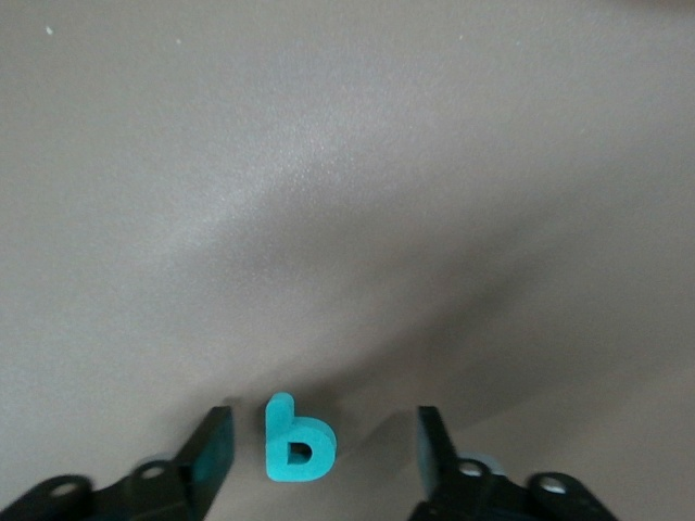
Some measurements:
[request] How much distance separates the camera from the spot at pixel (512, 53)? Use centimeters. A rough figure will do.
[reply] approx. 15cm
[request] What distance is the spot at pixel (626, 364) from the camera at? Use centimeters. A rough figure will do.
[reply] approx. 16cm
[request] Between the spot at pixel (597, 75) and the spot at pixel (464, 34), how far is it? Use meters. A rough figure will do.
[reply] approx. 0.05m
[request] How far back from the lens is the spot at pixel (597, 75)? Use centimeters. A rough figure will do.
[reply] approx. 15cm
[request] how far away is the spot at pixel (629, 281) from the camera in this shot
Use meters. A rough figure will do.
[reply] approx. 0.16m
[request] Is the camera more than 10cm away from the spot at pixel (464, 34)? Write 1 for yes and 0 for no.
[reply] 1
